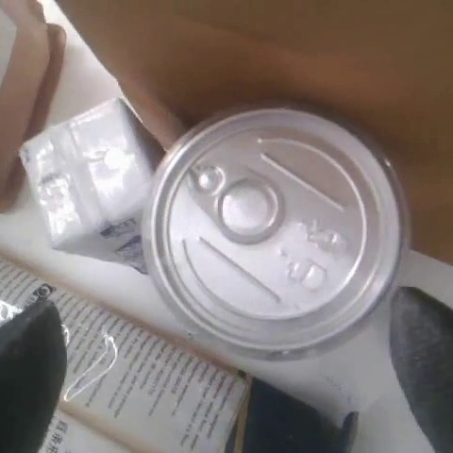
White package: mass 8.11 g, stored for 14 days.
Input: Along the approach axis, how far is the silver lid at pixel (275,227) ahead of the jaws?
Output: about 1.7 centimeters
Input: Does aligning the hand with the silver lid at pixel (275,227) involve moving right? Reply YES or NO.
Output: YES
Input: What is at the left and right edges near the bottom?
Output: Dark gripper fingers.
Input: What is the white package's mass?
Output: The white package's mass is 8.11 g.
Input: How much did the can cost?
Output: Can't tell from the photo.
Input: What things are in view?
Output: A round can with a pull-tab lid, a small white wrapped package, printed text under shiny plastic, brown cardboard-like surfaces and dark gripper fingers.
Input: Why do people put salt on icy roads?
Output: Salt lowers the freezing point of water, which helps the ice melt.
